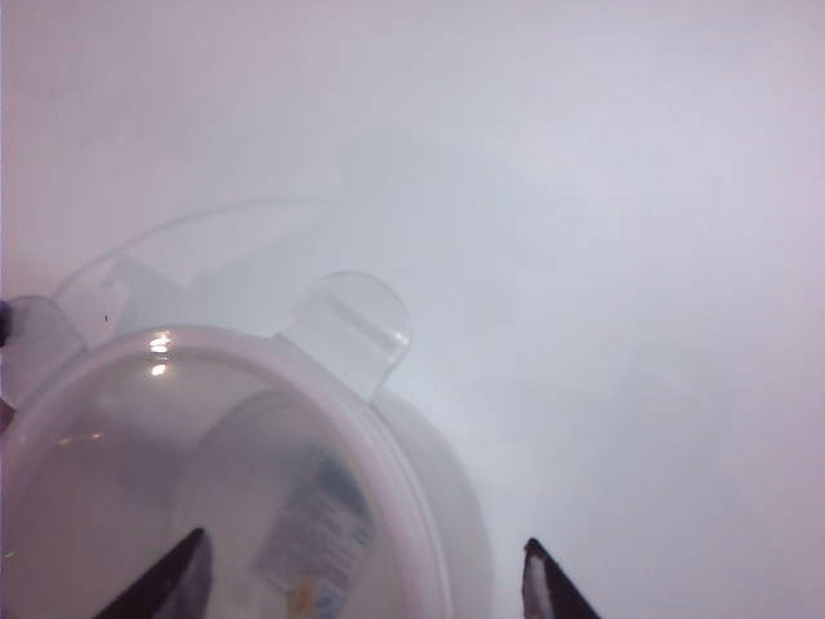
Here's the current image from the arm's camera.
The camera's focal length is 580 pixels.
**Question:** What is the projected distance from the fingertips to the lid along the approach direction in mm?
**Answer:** 130 mm

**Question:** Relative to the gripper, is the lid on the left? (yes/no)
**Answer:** yes

